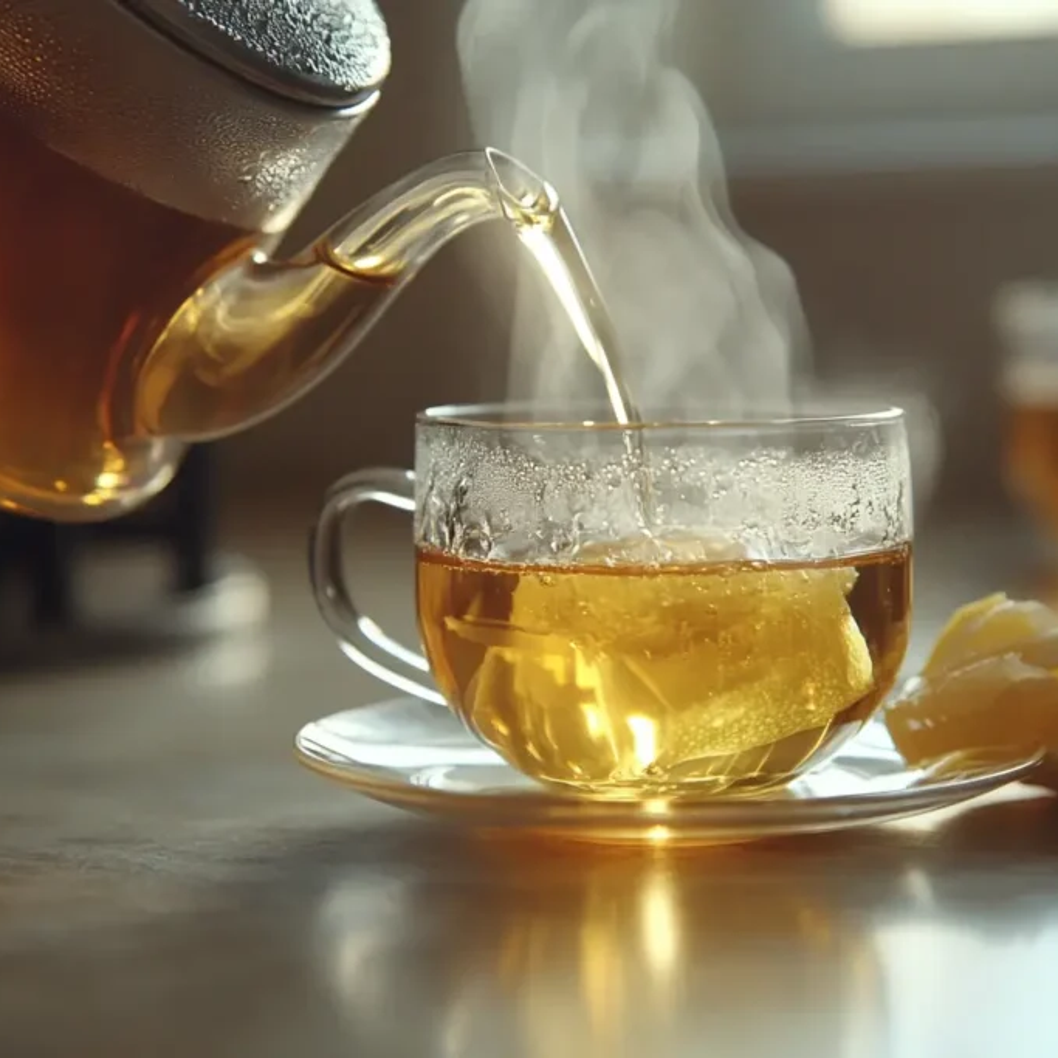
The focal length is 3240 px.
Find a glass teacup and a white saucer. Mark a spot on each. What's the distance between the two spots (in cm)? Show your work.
Glass teacup: pixel (646, 590), depth ≈ 60.2 cm
White saucer: pixel (511, 800), depth ≈ 58.2 cm
Offset in the image plane ≈ 4.5 cm
Depth offset = 60.2 − 58.2 = 2.0 cm
Distance = √(offset in the image plane² + depth offset²) = √(4.5² + 2.0²) = 4.9 cm
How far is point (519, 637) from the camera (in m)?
0.612
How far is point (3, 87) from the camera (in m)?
0.615
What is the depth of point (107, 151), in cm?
62.1
